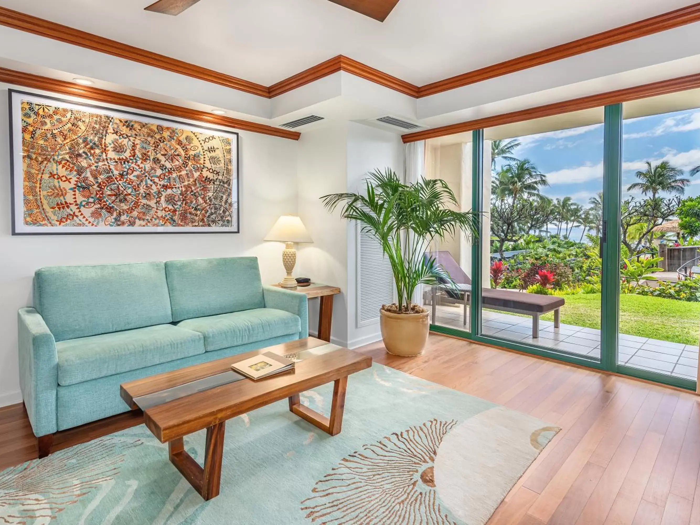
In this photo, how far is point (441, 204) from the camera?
4291mm

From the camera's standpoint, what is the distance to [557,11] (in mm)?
2548

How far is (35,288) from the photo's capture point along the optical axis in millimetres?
2747

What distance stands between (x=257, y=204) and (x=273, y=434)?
2461 millimetres

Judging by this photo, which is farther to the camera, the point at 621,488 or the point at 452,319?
the point at 452,319

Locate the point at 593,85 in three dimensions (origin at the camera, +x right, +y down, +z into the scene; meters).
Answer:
(1.80, -1.31, 3.04)

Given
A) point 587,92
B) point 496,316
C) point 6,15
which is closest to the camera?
point 6,15

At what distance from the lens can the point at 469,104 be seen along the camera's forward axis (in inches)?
141

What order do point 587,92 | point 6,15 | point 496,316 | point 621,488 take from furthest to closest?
point 496,316
point 587,92
point 6,15
point 621,488

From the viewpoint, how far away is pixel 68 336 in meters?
2.69

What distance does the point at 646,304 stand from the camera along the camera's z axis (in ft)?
10.7

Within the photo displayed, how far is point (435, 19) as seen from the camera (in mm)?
2629

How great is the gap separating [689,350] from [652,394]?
47 centimetres

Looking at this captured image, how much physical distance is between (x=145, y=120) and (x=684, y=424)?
440 cm

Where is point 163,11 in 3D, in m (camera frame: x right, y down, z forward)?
(-0.93, -1.25, 2.02)

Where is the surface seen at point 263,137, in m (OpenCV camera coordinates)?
(-0.90, -1.30, 4.20)

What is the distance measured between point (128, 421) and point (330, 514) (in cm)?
155

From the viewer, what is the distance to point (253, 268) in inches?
152

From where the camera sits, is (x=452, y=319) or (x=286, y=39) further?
(x=452, y=319)

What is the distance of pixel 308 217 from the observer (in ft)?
14.5

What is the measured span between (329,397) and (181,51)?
2.79m

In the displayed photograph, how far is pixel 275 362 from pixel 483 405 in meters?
1.49
